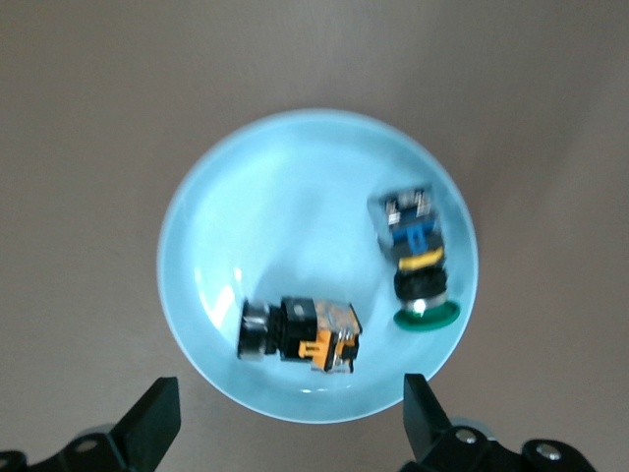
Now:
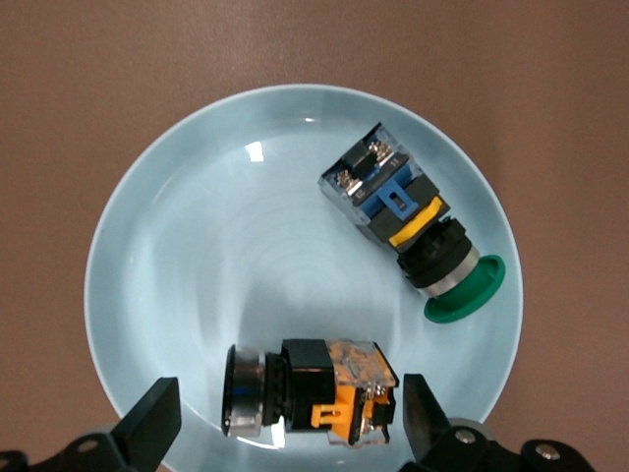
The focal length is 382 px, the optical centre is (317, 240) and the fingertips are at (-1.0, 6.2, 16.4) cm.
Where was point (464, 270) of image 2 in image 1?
[433, 303]
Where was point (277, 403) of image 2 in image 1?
[276, 338]
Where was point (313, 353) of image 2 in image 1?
[303, 307]
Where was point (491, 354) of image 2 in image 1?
[423, 363]
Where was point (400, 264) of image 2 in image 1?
[395, 278]
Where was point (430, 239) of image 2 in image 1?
[423, 273]
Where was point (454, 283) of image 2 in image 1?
[423, 308]
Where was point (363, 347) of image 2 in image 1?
[341, 307]
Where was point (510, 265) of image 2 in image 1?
[463, 314]
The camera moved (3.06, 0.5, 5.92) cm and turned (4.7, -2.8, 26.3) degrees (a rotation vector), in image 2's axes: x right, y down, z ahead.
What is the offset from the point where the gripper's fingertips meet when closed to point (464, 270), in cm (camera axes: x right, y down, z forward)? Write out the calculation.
Match in image 1: (433, 303)
Lens distortion: small
Corrected for the turn = (433, 303) rotated by (-4.7, 2.8, -26.3) degrees = (478, 272)
Disparity in x = 478 - 464 = 14 px
Pixels from centre = 478 - 317 = 161 px
Depth = (focal length * move right - pixels from centre * move ahead) / disparity = (382 * 3.06 - 161 * 5.92) / 14 = (1168.92 - 953.12) / 14 = 215.8 / 14 = 15.4 cm
Right of the camera = (x - centre x) * depth / focal length = (464 - 317) * 15.4 / 382 = 5.9 cm
Down from the camera = (y - centre y) * depth / focal length = (270 - 240) * 15.4 / 382 = 1.2 cm
From the fingertips = (right, down, depth) - fingertips = (5.9, 1.2, 15.4) - (-1.0, 6.2, 16.4) = (6.9, -5.0, -1.0) cm
Is that point where the fingertips would close? no
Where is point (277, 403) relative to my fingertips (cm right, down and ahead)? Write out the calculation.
Match in image 1: (276, 338)
Lens distortion: small
Corrected for the turn = (276, 338) rotated by (-4.7, 2.8, -26.3) degrees = (349, 375)
Disparity in x = 349 - 277 = 72 px
Pixels from centre = 349 - 317 = 32 px
Depth = (focal length * move right - pixels from centre * move ahead) / disparity = (382 * 3.06 - 32 * 5.92) / 72 = (1168.92 - 189.44) / 72 = 979.48 / 72 = 13.6 cm
Right of the camera = (x - centre x) * depth / focal length = (277 - 317) * 13.6 / 382 = -1.4 cm
Down from the camera = (y - centre y) * depth / focal length = (403 - 240) * 13.6 / 382 = 5.8 cm
From the fingertips = (right, down, depth) - fingertips = (-1.4, 5.8, 13.6) - (-1.0, 6.2, 16.4) = (-0.4, -0.4, -2.8) cm
Is that point where the fingertips would close? maybe
